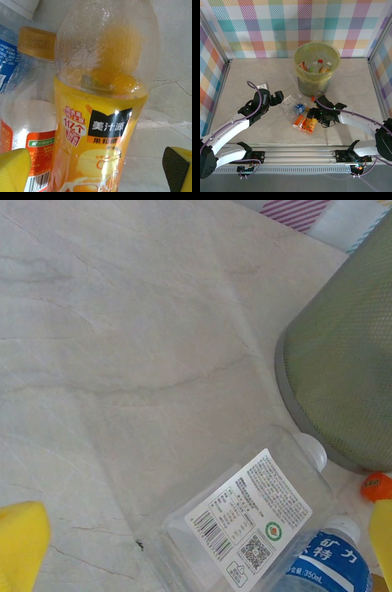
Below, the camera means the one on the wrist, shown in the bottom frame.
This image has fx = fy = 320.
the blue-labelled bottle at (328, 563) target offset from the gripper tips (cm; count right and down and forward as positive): [+8.5, +13.0, +8.1]
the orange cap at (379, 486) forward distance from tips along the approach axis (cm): 17.3
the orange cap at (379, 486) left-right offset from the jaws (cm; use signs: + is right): +16.9
